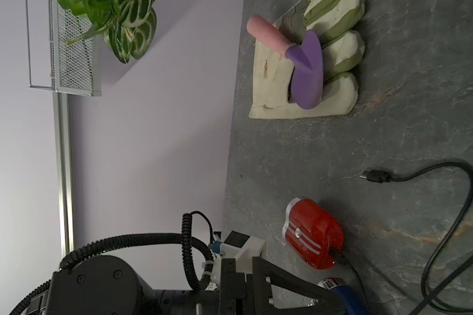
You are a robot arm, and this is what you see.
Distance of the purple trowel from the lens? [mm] 321 mm
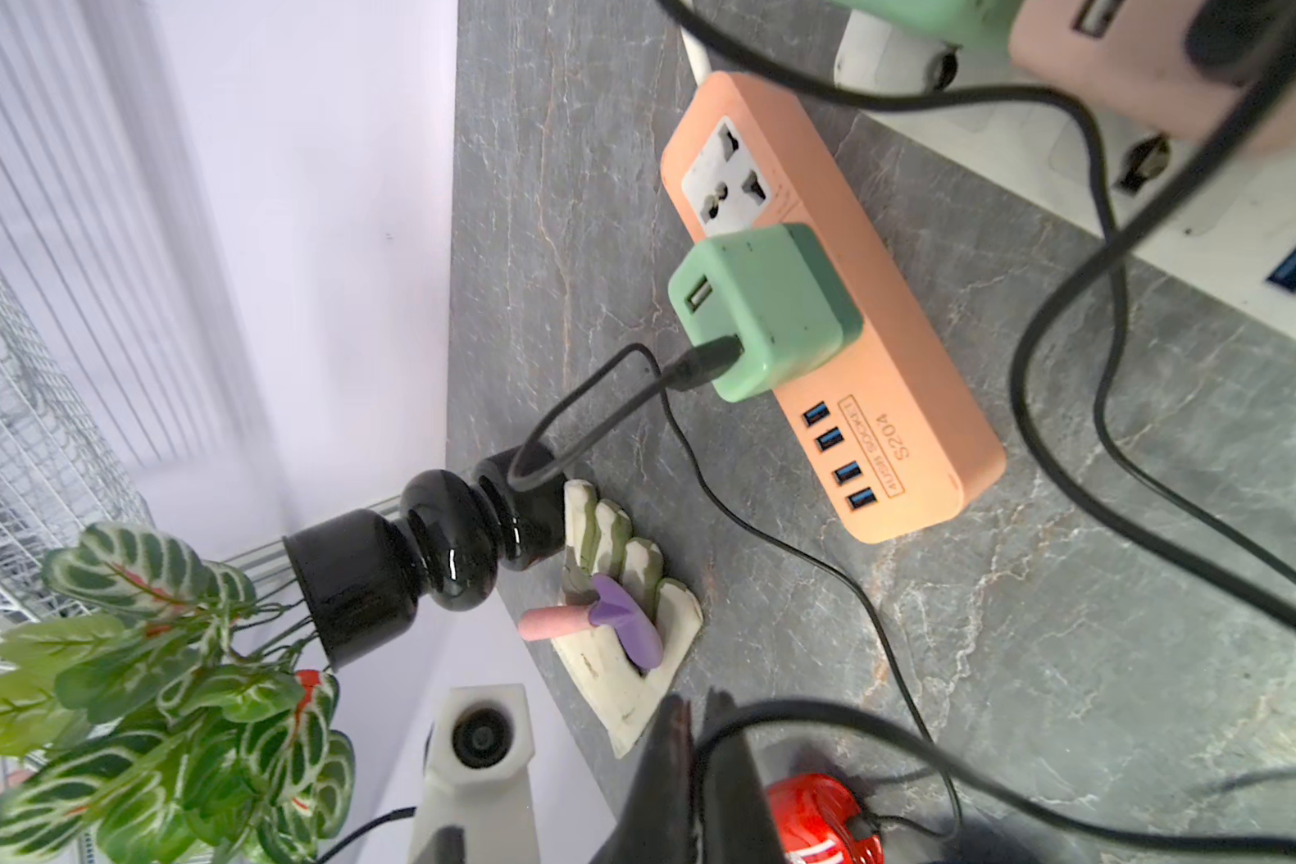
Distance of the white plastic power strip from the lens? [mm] 104 mm
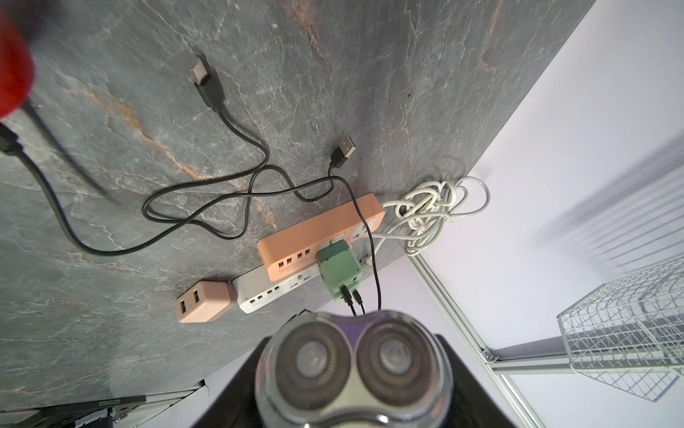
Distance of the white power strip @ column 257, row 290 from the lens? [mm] 295 mm
